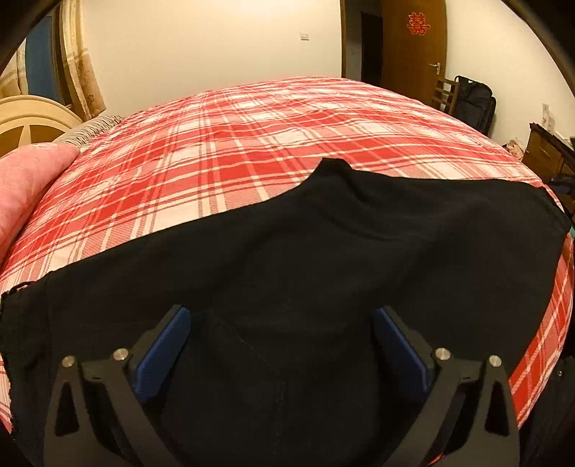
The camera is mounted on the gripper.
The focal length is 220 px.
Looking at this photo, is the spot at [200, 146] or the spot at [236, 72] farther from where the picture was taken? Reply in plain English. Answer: Of the two, the spot at [200, 146] and the spot at [236, 72], the farther is the spot at [236, 72].
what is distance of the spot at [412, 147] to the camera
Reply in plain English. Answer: From the viewpoint of this photo, the spot at [412, 147] is 0.276 meters away.
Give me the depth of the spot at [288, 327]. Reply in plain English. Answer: The picture puts the spot at [288, 327] at a depth of 0.108 meters.
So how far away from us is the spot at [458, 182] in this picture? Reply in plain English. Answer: The distance between the lens and the spot at [458, 182] is 0.198 meters.
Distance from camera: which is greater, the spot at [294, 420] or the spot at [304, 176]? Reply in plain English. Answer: Comparing the spot at [294, 420] with the spot at [304, 176], the object at greater depth is the spot at [304, 176].
